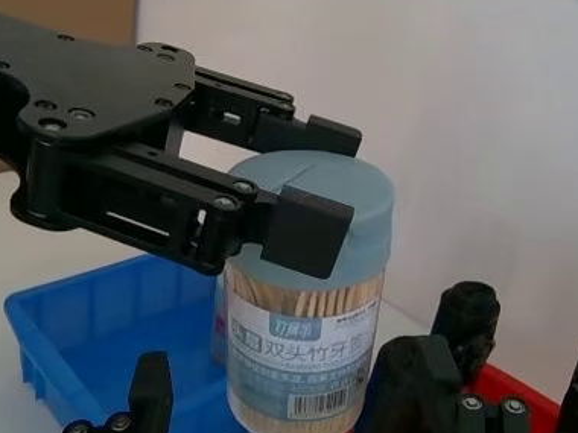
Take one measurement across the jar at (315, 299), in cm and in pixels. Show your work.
Physical span ~ 4.3 cm
Endpoints: (227, 294), (379, 303)
Span in the image = sqrt((379 - 227)**2 + (303 - 294)**2) = 152 px
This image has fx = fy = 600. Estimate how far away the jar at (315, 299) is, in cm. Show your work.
Distance = focal length * physical span / span in the image = 600 * 4.3 / 152 = 17.0 cm
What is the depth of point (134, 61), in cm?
18.1
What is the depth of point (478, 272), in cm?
57.3
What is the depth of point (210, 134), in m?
0.20
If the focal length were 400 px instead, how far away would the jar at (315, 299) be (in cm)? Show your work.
Distance = focal length * physical span / span in the image = 400 * 4.3 / 152 = 11.3 cm
